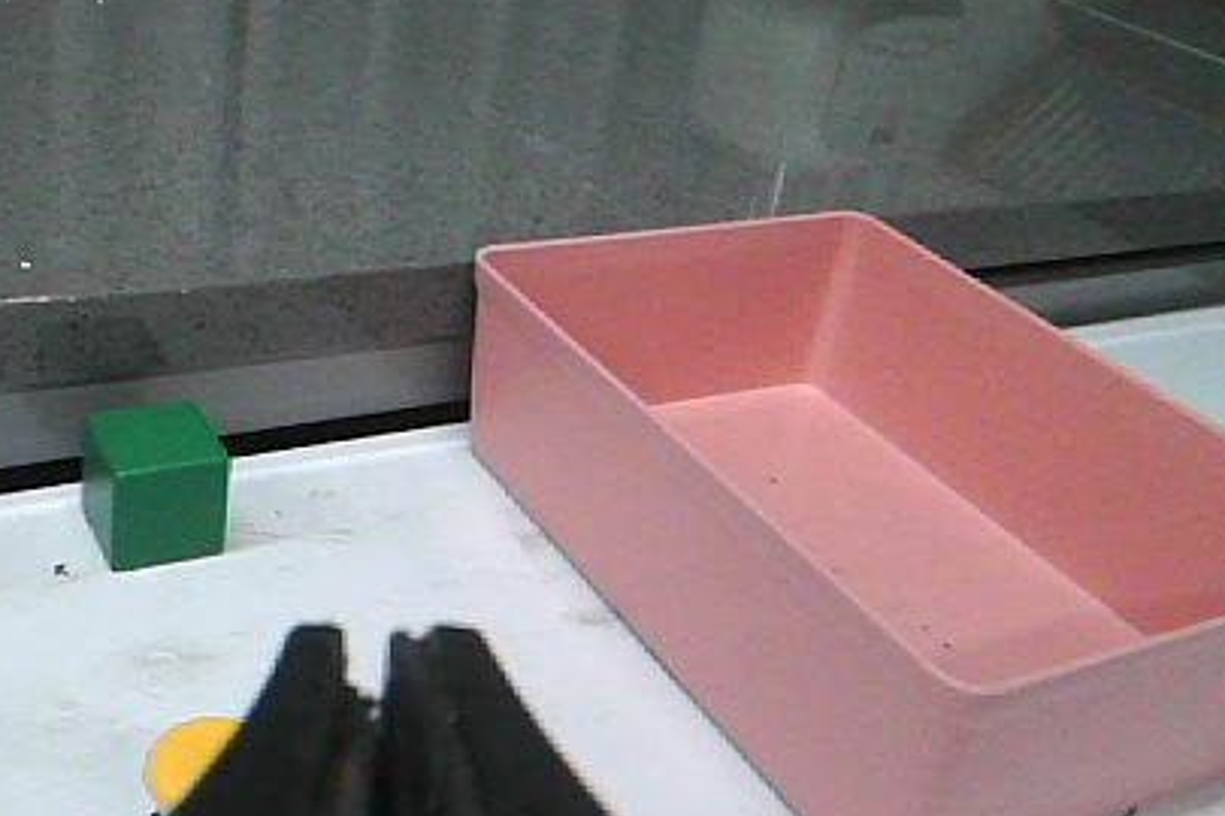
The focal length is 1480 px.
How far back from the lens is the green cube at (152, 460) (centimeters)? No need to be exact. 59 centimeters.
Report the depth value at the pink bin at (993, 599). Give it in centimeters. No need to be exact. 66 centimeters.
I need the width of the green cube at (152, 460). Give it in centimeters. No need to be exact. 6 centimeters.
